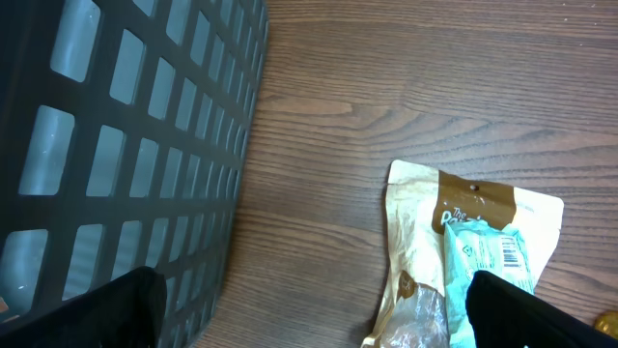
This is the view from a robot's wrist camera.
is the tan snack bag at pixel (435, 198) more right than the gripper fingers
(Y/N)
Answer: Y.
What distance along the pointing axis separates the jaws from the tan snack bag? (in mm) No need to be exact. Number only.
Answer: 165
